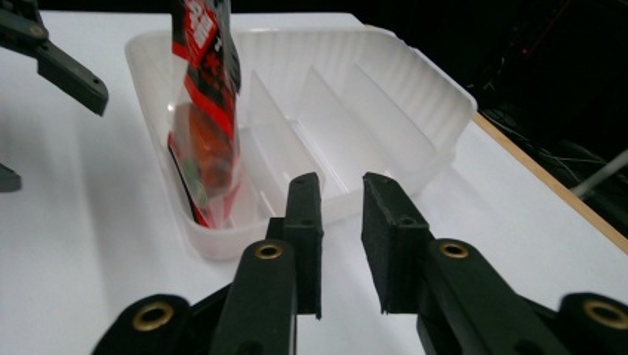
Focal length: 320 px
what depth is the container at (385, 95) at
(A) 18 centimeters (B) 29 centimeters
B
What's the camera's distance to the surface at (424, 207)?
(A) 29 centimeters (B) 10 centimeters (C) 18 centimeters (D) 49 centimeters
A
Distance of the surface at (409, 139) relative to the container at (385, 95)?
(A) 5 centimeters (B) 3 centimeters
A
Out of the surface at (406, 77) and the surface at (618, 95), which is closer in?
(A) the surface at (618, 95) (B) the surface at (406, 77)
B
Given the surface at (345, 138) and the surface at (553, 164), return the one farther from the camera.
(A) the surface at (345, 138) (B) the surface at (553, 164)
B
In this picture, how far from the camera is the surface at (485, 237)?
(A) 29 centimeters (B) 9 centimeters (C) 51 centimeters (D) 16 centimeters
A
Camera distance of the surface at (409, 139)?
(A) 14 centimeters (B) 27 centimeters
B
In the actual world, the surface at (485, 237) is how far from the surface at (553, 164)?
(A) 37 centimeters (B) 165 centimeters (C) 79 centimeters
B
